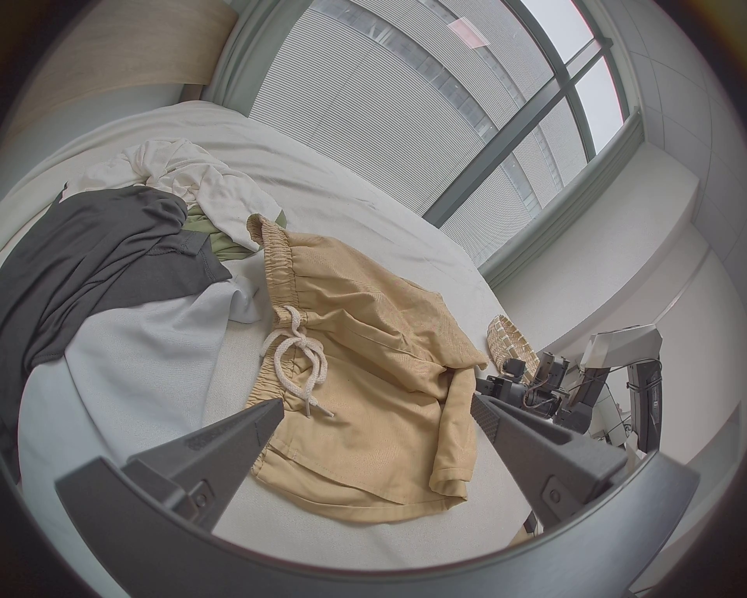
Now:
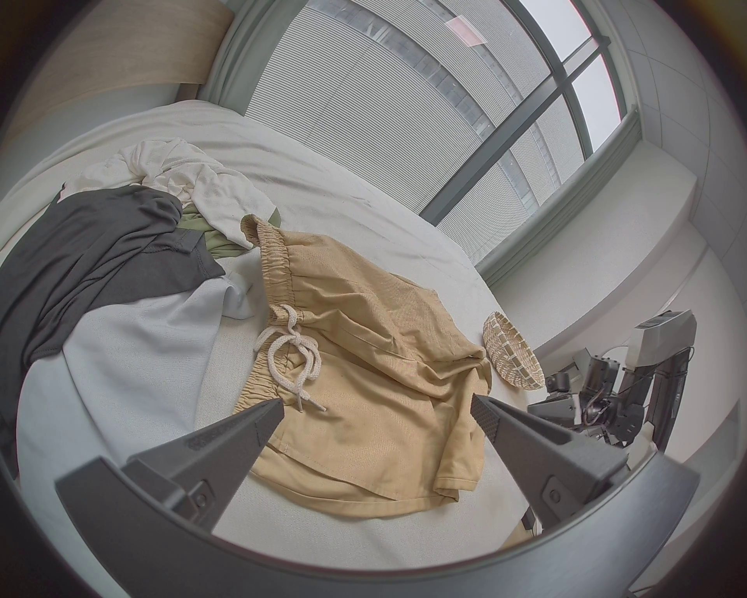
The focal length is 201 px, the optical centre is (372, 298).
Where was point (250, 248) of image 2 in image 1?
[256, 250]
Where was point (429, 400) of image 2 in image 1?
[436, 402]
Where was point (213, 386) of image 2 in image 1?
[219, 391]
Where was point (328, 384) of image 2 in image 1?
[335, 388]
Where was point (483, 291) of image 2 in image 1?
[486, 294]
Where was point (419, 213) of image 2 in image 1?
[422, 215]
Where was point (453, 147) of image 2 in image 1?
[457, 149]
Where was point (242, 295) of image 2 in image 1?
[249, 299]
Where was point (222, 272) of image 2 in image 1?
[228, 276]
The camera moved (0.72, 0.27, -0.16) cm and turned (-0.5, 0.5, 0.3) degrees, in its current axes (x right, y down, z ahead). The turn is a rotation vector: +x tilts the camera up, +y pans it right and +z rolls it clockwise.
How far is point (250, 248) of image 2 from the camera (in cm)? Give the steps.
In image 1: (256, 250)
Lens distortion: too large to triangulate
Depth ~ 25.8 cm
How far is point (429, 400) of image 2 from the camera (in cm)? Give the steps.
In image 1: (436, 402)
Lens distortion: too large to triangulate
Depth ~ 27.1 cm
